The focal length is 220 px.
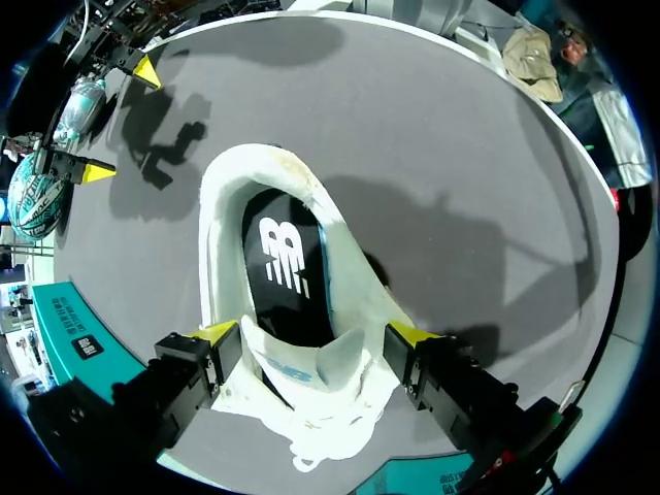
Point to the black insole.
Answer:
(284,258)

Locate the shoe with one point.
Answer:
(340, 299)

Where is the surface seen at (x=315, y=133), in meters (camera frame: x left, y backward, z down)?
(0.007, -0.198, -0.113)

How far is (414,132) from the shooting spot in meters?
0.190

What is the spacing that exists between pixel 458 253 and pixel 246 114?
27.0cm

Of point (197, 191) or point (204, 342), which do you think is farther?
point (197, 191)

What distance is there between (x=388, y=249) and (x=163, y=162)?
291 millimetres

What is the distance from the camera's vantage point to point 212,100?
20.9 cm

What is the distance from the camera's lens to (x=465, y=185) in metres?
0.185

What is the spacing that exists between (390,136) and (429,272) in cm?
13.9

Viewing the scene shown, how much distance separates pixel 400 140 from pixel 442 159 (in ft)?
0.159

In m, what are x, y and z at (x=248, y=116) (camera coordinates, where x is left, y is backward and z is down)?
(0.083, -0.204, -0.146)

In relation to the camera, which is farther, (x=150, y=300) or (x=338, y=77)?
(x=150, y=300)

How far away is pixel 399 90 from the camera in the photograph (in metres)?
0.190

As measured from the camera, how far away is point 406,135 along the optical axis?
7.49 inches

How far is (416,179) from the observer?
0.190m

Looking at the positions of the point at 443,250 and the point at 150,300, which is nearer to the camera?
the point at 443,250

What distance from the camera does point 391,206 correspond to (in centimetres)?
19.3

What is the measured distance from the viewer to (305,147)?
0.653 ft
